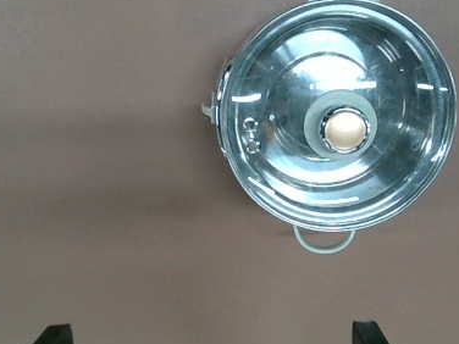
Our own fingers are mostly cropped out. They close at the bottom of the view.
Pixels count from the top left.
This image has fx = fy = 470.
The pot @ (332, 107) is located 12.2 inches from the end effector's fingertips.
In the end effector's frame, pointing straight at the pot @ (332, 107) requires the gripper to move up.
